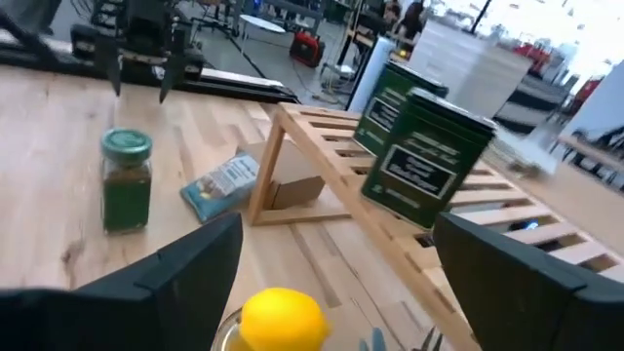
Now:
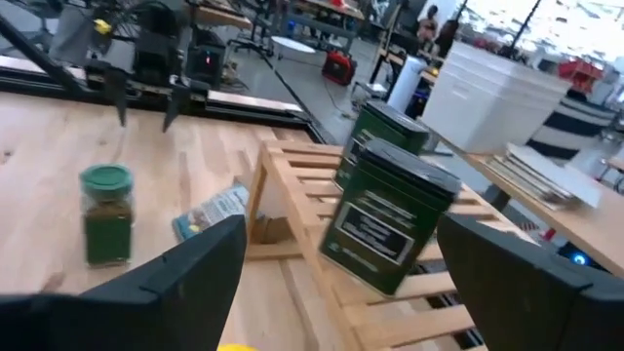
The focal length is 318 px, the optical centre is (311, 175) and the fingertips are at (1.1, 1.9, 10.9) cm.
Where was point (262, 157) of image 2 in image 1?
[280, 119]
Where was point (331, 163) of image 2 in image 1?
[347, 125]
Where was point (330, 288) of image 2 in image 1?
[377, 225]
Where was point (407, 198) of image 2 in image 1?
[452, 136]
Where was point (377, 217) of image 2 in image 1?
[423, 156]
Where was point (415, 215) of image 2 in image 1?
[459, 151]
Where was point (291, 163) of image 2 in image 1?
[311, 123]
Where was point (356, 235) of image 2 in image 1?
[401, 175]
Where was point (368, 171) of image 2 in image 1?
[416, 113]
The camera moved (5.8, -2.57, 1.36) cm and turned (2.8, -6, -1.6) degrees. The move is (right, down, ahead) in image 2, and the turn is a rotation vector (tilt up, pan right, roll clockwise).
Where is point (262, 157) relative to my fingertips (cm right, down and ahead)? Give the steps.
Match in image 1: (280, 119)
Lens distortion: small
With the camera's turn undone = (280, 119) rotated by (-2.8, 6, 1.6) degrees = (315, 135)
Parallax in x = 315 − 262 = 53 px
Pixels from centre = 315 − 311 = 4 px
Depth = (focal length × move right − pixels from centre × move ahead) / parallax = (318 × 5.8 − 4 × 1.36) / 53 = (1844.4 − 5.44) / 53 = 1838.96 / 53 = 34.7 cm
Right of the camera = (x − centre x) × depth / focal length = (262 − 311) × 34.7 / 318 = -5.3 cm
Down from the camera = (y − centre y) × depth / focal length = (157 − 175) × 34.7 / 318 = -2.0 cm
Offset = (right, down, depth) − fingertips = (-5.3, -2.0, 34.7) − (1.1, 1.9, 10.9) = (-6.4, -3.9, 23.8) cm
Between the fingers? no
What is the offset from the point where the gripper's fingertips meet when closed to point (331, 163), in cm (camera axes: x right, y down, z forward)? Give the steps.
Match in image 1: (347, 125)
Lens distortion: small
With the camera's turn undone = (347, 125) rotated by (-2.8, 6, 1.6) degrees = (382, 142)
Parallax in x = 382 − 331 = 51 px
Pixels from centre = 382 − 311 = 71 px
Depth = (focal length × move right − pixels from centre × move ahead) / parallax = (318 × 5.8 − 71 × 1.36) / 51 = (1844.4 − 96.56) / 51 = 1747.84 / 51 = 34.3 cm
Right of the camera = (x − centre x) × depth / focal length = (331 − 311) × 34.3 / 318 = 2.2 cm
Down from the camera = (y − centre y) × depth / focal length = (163 − 175) × 34.3 / 318 = -1.3 cm
Offset = (right, down, depth) − fingertips = (2.2, -1.3, 34.3) − (1.1, 1.9, 10.9) = (1.1, -3.2, 23.4) cm
Between the fingers? no
